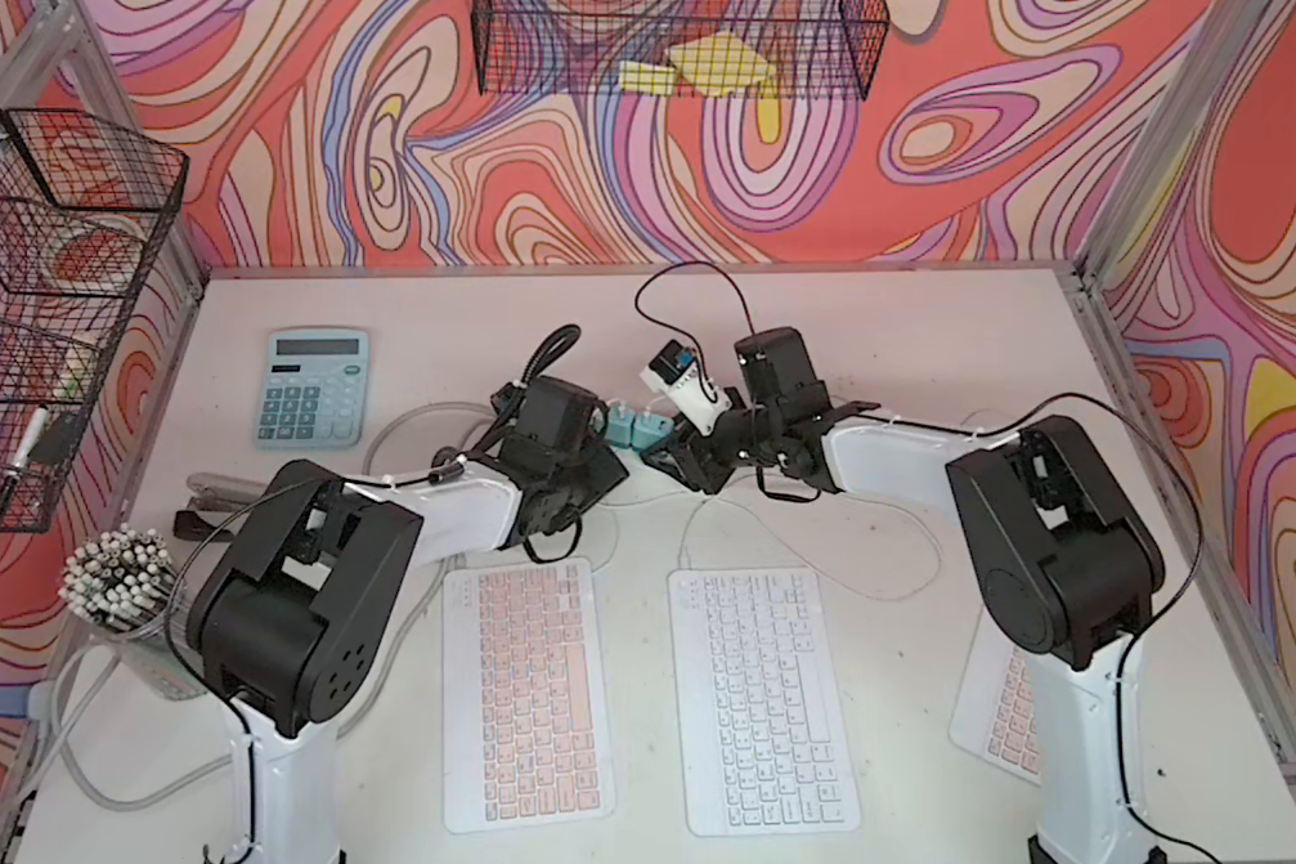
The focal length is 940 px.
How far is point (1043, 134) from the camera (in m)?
1.12
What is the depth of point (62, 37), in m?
0.95
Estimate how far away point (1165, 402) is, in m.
1.13
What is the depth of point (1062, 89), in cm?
107.4
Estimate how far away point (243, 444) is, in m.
1.06
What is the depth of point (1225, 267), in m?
1.01
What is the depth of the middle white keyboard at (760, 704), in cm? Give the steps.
Real span ≈ 15.3 cm
Endpoints: (678, 712), (841, 697)
Apparent span = sqrt((841 - 678)^2 + (712 - 697)^2) = 164 px
Distance from the camera = focal length * real span / apparent span = 940 * 15.3 / 164 = 87.7 cm
